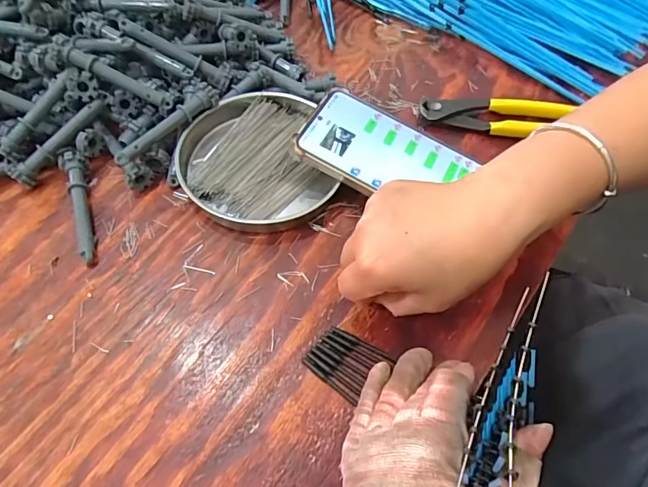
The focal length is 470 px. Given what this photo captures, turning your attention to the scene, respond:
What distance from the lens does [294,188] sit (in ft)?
1.221

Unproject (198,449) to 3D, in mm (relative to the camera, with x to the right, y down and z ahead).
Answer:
(-74, 121, 275)

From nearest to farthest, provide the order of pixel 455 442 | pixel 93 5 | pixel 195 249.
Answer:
1. pixel 455 442
2. pixel 195 249
3. pixel 93 5

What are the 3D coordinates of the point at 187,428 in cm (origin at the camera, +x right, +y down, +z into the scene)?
(-8.2, 11.1, 28.0)

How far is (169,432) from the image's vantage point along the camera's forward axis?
0.916 feet

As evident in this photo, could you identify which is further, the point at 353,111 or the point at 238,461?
the point at 353,111

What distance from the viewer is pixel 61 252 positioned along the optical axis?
0.343m

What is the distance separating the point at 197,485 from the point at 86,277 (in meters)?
0.163

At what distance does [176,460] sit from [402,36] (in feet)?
1.413

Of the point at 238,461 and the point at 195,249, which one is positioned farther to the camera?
the point at 195,249

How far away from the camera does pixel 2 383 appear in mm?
293

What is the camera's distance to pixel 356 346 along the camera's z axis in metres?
0.307

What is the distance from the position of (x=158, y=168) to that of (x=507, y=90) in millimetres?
325

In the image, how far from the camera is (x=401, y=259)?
0.819ft

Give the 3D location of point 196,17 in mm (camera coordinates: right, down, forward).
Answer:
(-112, -198, 412)

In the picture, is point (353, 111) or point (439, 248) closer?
point (439, 248)

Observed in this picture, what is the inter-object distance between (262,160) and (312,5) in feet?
0.677

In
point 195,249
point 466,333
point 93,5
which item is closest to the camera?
point 466,333

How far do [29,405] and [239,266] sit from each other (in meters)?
0.154

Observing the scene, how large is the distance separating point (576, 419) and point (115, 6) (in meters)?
0.533

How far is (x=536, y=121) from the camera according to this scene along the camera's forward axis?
418 millimetres

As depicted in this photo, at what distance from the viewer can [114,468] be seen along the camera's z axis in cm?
26.8

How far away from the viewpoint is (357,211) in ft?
1.197
